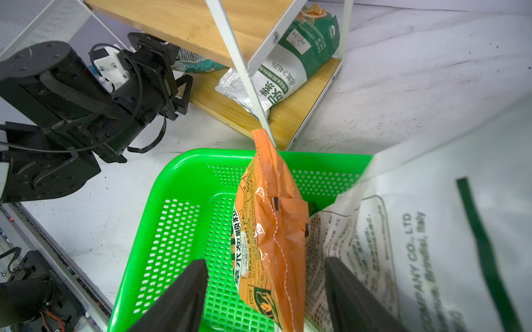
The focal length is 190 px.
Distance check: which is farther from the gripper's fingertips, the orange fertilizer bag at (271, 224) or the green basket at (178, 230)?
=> green basket
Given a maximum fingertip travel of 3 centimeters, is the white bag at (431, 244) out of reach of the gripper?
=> Yes
